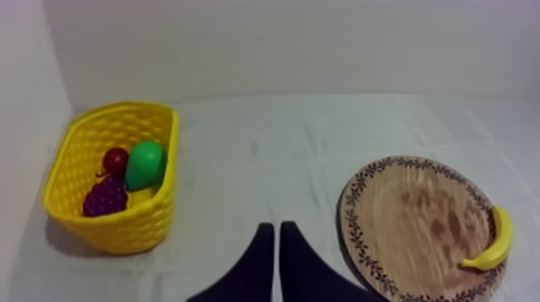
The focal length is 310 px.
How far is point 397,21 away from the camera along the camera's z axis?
0.568m

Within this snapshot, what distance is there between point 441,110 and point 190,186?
1.899 feet

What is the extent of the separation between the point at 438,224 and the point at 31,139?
2.264 feet

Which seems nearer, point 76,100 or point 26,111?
point 26,111

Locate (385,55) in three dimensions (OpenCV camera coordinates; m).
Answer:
(0.252, -0.214, 0.621)

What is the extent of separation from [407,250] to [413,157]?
0.196 metres

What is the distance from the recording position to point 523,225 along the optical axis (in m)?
0.407

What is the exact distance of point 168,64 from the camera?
0.579 metres

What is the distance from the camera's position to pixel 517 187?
47.1 centimetres

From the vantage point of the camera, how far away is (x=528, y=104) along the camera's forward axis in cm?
70.3

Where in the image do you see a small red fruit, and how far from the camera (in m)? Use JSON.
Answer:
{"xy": [116, 161], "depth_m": 0.449}

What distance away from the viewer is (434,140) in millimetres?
571

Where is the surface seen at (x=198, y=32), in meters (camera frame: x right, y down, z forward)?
(-0.134, -0.229, 0.546)

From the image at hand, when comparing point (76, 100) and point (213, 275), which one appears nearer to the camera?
point (213, 275)

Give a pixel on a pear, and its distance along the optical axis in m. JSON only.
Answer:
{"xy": [146, 165], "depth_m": 0.421}

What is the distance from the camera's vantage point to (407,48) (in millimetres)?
612

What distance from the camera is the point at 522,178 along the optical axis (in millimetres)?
486

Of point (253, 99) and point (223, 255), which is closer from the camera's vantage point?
point (223, 255)

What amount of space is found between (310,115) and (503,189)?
0.420m
